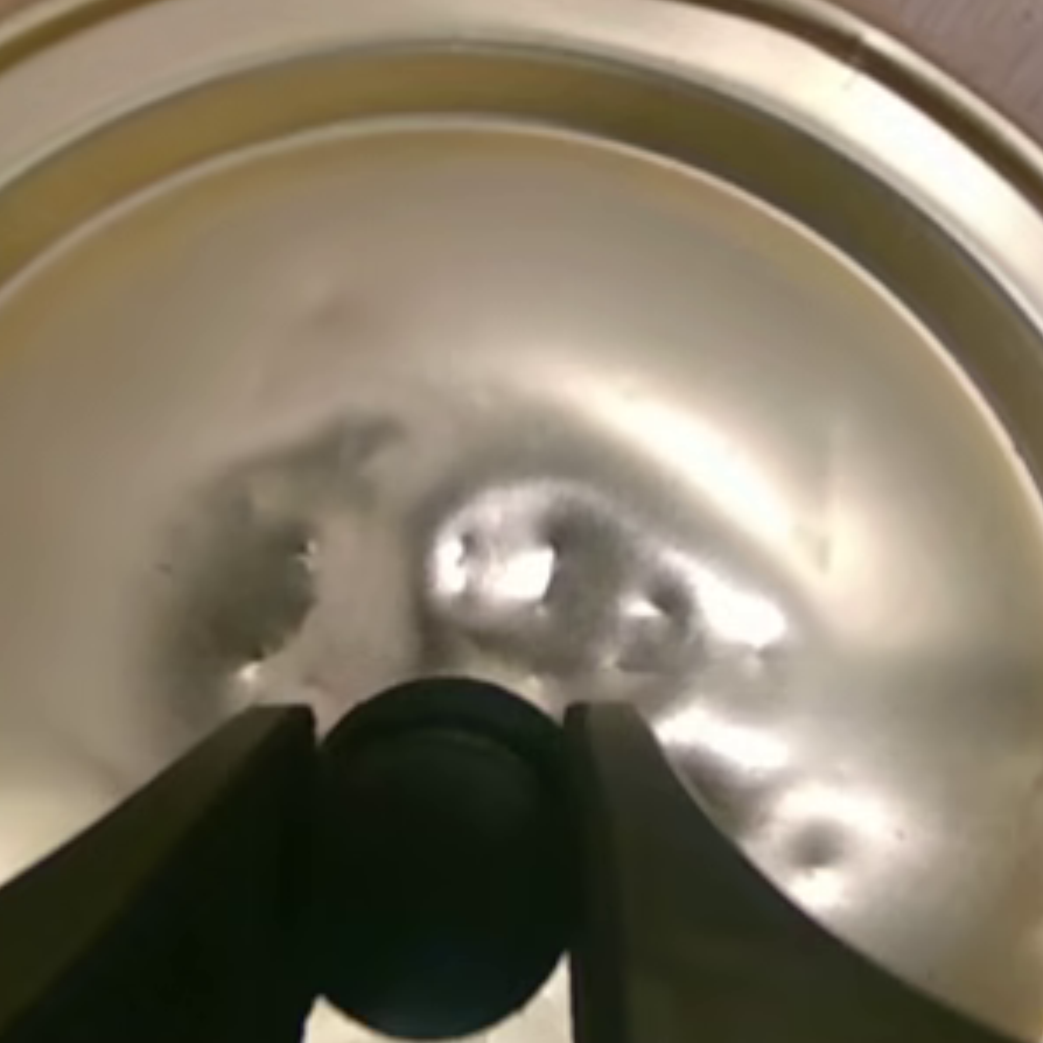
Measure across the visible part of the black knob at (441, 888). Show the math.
True span ≈ 3.0 cm
Edges: (423, 1039), (466, 681)
Span in pixels = √((466 − 423)² + (1039 − 681)²) = 361 px
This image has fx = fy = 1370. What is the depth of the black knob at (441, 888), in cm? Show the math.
Distance = focal length × true span ÷ span in pixels = 1370 × 3.0 ÷ 361 = 11.4 cm
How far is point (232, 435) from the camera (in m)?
0.139
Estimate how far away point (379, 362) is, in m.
0.139
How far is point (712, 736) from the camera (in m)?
0.142
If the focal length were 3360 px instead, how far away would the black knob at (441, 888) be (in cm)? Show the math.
Distance = focal length × true span ÷ span in pixels = 3360 × 3.0 ÷ 361 = 27.9 cm
